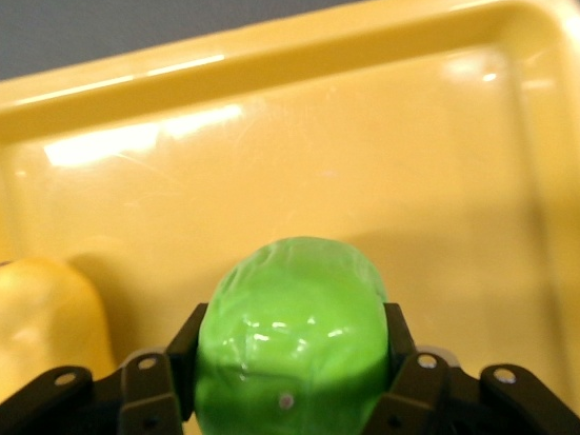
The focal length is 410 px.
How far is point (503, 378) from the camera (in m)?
0.103
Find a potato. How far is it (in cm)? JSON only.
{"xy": [30, 329], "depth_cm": 18.5}
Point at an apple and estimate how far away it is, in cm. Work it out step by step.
Position in the image: (294, 320)
Edges: (198, 335), (387, 335)
Size in pixels = 387 - 198 = 189 px
Physical size ≈ 6.1 cm
Depth = focal length * physical size / size in pixels = 410 * 6.1 / 189 = 13.2 cm
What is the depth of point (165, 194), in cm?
22.7
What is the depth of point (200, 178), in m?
0.226
